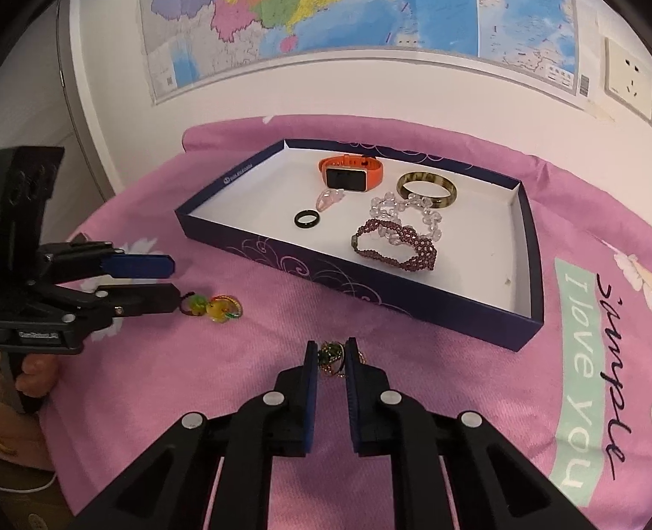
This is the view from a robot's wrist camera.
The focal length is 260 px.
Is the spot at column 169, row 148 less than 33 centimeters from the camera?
No
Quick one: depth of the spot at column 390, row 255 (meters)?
0.189 meters
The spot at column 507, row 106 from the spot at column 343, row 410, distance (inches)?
14.5 inches
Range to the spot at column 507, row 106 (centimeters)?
22.6 centimeters
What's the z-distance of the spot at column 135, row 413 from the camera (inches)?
4.5 inches
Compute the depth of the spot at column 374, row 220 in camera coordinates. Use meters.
0.201 meters
